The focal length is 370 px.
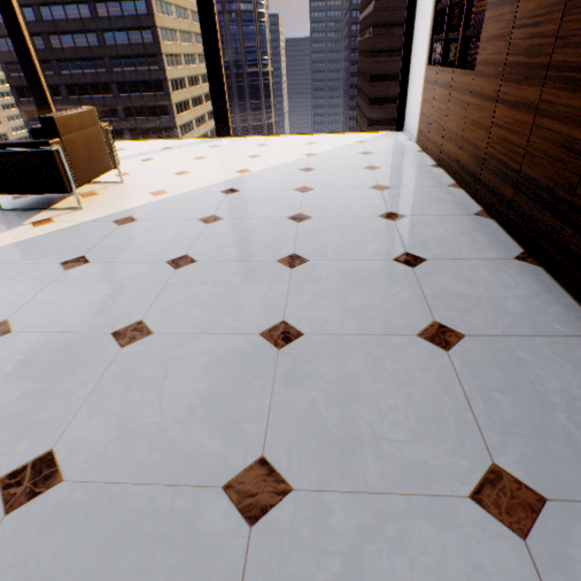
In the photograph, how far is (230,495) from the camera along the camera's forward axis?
3.75 ft

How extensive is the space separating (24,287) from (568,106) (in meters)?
3.27

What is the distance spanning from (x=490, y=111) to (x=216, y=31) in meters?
4.49

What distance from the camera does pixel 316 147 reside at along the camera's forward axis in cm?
529

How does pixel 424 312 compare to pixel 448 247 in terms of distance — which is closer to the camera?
pixel 424 312

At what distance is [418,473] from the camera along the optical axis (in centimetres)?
116

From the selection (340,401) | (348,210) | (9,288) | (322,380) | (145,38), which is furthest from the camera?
(145,38)

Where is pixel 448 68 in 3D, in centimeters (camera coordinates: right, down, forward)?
(164, -231, 376)

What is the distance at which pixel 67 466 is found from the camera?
1260mm

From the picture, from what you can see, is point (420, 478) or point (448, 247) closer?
point (420, 478)

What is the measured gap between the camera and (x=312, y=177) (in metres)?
4.01

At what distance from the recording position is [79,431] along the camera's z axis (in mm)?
1378

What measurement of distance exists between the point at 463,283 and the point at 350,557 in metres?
1.56

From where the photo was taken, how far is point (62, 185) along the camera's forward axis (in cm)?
330

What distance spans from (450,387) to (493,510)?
465 mm

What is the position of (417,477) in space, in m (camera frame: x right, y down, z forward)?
(0.40, 0.59, 1.15)

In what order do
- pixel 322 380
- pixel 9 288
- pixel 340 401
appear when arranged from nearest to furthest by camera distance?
pixel 340 401, pixel 322 380, pixel 9 288

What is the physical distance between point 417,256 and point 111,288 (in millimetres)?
1913

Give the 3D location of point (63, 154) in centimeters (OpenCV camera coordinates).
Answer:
(-199, -120, 327)

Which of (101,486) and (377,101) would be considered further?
(377,101)

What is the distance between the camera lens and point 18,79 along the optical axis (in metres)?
59.8

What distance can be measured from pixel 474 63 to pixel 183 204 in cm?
295

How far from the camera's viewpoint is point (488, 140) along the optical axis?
2.84 meters
